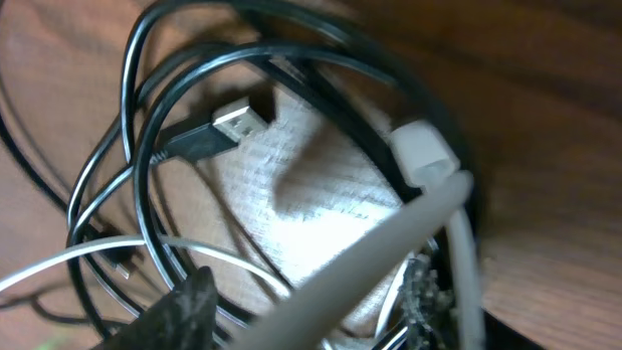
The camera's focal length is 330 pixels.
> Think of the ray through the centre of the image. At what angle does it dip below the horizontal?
60°
